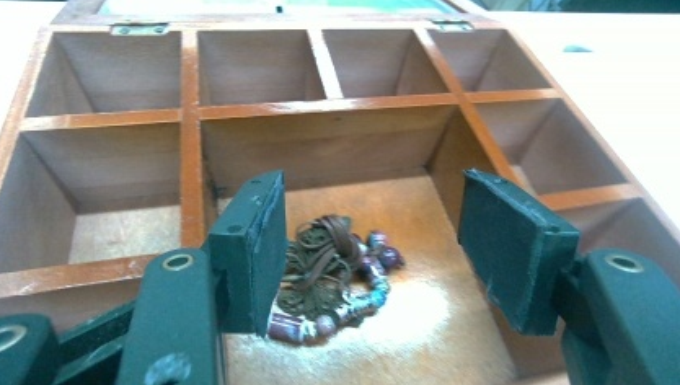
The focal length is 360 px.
the depth at the box near (318, 108)?
~155 millimeters
How far back from the lens is the point at (284, 372)?
~139 millimeters
What is the distance between the box near (318, 108) and the point at (284, 372), measured point to point?
~110 millimeters
Estimate the distance between the camera and the point at (43, 146).
~135 millimeters
